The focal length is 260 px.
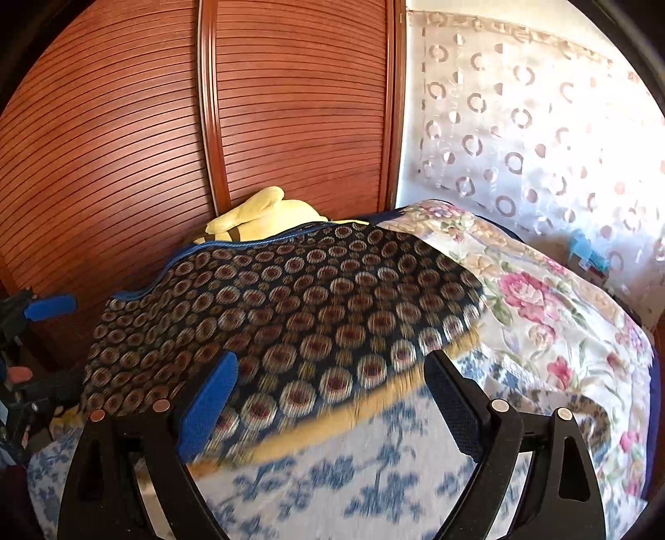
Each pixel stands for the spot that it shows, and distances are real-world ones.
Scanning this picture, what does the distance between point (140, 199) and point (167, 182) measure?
0.10 metres

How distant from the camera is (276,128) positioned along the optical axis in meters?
0.72

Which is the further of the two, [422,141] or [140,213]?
[422,141]

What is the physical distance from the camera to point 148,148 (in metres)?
0.51

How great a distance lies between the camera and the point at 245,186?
2.477 ft

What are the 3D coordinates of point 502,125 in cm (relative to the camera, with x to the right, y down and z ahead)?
(103.9, -95.1, 106.4)

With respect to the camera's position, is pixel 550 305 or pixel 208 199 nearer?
pixel 550 305

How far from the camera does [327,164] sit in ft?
3.16

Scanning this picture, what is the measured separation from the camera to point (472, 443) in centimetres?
6.3

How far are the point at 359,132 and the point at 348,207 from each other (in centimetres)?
36.1

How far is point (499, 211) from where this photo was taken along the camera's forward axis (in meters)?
1.37

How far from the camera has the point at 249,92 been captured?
589 millimetres

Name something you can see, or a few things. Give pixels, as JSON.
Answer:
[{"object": "rose-printed quilt", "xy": [540, 299]}]

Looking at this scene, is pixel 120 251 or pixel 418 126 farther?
pixel 418 126

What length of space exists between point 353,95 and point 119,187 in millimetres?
931

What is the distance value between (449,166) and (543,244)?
2.691ft

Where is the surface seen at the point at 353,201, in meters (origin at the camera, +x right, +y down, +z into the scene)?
(0.113, -0.397, 1.189)

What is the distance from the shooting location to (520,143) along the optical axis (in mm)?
1042
